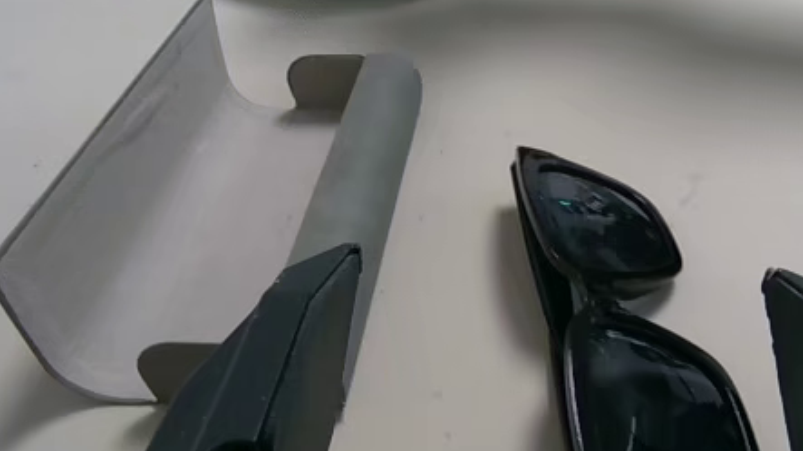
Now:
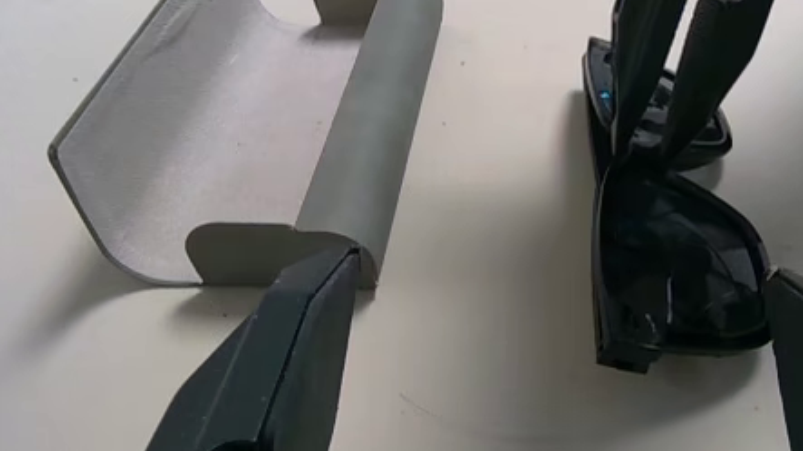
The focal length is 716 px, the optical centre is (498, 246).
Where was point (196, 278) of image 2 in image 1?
[150, 396]
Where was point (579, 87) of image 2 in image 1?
hidden
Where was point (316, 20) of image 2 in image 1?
[290, 103]
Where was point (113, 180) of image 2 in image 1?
[60, 291]
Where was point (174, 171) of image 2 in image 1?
[133, 272]
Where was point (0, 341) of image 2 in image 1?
out of view
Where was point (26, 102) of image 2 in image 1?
out of view
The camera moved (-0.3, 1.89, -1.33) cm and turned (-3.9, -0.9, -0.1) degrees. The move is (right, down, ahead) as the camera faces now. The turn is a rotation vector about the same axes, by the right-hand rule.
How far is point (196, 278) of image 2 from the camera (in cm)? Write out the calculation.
In image 1: (150, 396)
Lens distortion: small
With the camera's turn undone = (150, 396) rotated by (3.9, 0.9, 0.1) degrees = (168, 344)
Shift in y = 344 − 278 = 66 px
Pixels from centre = 344 − 246 = 98 px
Depth = (focal length × move down − pixels from centre × move ahead) / shift = (716 × 1.89 − 98 × (-1.33)) / 66 = (1353.24 − (-130.34)) / 66 = 1483.58 / 66 = 22.5 cm
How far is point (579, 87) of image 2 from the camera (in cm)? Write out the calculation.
In image 1: hidden, so can't triangulate
Depth by eye ≈ 28.9 cm
